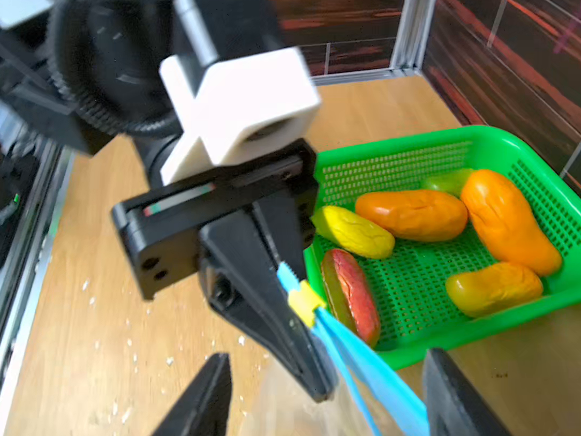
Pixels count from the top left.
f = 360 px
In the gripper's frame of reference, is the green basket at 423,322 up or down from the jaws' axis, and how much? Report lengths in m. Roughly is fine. down by 0.27 m
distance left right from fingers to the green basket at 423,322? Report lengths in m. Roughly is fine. right by 0.13 m
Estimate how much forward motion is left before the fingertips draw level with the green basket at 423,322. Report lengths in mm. roughly 255 mm
